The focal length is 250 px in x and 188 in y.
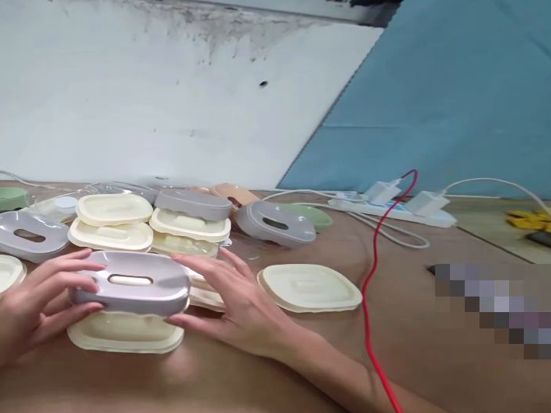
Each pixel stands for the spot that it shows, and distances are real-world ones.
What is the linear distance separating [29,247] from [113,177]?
1.015 ft

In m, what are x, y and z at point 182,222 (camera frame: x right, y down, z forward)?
(-0.138, 0.034, 0.403)

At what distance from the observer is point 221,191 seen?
53.8 cm

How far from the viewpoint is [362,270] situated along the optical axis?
53.9cm

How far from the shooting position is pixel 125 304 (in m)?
0.206

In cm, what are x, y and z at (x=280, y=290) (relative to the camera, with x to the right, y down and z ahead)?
(0.8, 15.7, 39.6)

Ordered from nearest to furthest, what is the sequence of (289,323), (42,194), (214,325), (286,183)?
(214,325) < (289,323) < (42,194) < (286,183)

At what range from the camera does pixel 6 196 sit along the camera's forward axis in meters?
0.275

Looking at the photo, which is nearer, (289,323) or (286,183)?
(289,323)

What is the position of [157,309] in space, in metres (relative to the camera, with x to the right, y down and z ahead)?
(-0.104, 0.138, 0.225)

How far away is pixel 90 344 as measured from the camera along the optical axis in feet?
0.662

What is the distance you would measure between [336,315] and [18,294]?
39.6cm

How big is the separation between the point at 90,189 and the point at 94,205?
0.093m

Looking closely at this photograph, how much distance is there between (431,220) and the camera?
2.652 ft

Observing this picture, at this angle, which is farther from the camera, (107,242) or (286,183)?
(286,183)

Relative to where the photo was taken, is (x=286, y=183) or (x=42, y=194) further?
(x=286, y=183)

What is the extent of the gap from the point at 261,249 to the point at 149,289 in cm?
26.2

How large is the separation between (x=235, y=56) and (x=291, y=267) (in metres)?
0.481

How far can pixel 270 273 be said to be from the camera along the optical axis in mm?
412

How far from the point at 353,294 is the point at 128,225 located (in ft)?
1.167

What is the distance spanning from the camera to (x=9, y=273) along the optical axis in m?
0.210

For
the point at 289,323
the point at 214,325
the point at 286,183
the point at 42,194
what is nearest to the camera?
the point at 214,325

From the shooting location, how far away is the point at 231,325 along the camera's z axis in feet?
0.815
